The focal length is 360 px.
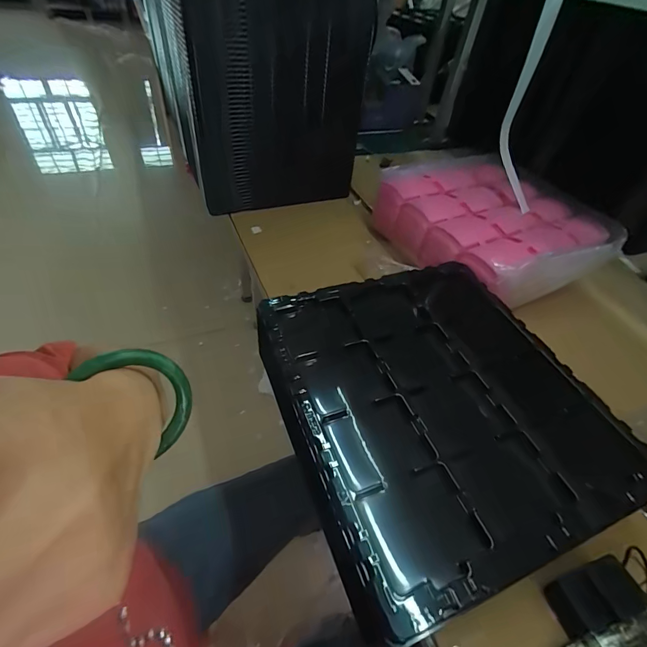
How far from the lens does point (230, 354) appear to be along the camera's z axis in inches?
55.32

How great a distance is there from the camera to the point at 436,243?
0.64 meters

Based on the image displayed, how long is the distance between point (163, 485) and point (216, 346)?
52.4 cm

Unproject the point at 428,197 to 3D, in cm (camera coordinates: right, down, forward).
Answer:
(19.5, -23.3, 67.7)

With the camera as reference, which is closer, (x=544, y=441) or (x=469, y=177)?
(x=544, y=441)

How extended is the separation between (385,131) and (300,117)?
0.56 metres

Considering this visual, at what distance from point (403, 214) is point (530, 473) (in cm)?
47.9

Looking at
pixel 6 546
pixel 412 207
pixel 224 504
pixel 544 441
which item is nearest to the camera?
pixel 6 546

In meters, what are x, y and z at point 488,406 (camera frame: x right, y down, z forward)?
(0.187, 0.094, 0.413)

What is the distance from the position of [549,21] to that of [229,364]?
1.24m

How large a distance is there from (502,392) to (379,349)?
0.497 ft

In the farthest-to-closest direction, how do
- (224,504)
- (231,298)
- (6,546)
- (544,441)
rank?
(231,298), (224,504), (544,441), (6,546)

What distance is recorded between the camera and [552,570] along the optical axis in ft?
1.26

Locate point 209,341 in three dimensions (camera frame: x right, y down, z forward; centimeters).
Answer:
(-45.0, 7.1, 144.5)

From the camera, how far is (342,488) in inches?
13.06

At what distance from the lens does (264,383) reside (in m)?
1.33

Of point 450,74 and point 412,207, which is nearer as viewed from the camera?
point 412,207

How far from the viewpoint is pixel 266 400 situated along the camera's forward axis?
4.228 ft

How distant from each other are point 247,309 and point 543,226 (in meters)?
1.15

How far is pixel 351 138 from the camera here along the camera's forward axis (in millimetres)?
890

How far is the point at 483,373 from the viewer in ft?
1.47

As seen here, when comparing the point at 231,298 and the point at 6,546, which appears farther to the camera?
the point at 231,298

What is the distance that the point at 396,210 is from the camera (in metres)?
0.70
